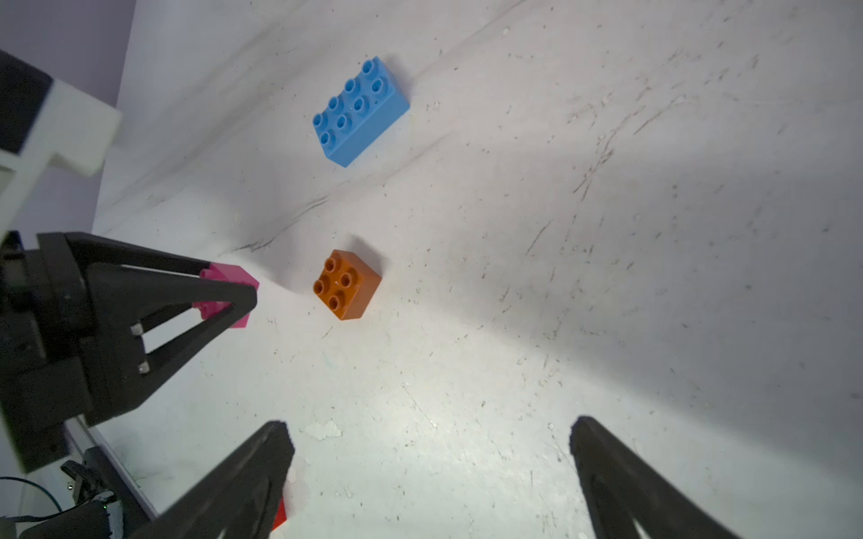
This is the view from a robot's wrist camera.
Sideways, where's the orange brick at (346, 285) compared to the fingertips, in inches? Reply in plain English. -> Compared with the fingertips, the orange brick at (346, 285) sits off to the side by 2.0 in to the left.
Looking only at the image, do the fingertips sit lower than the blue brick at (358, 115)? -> Yes.
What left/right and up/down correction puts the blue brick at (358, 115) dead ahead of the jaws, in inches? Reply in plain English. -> For a straight-on approach to the blue brick at (358, 115), shift the end effector 1.8 in to the left and 3.2 in up.
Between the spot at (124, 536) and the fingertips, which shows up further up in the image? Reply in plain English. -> The fingertips are further up in the image.
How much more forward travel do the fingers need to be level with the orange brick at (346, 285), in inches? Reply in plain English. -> Moving straight along its axis, the tool tip reaches the level of the orange brick at (346, 285) after 4.0 in.
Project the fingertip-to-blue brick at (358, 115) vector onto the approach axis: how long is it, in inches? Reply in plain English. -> To be level with the blue brick at (358, 115), the gripper must still advance 6.2 in.
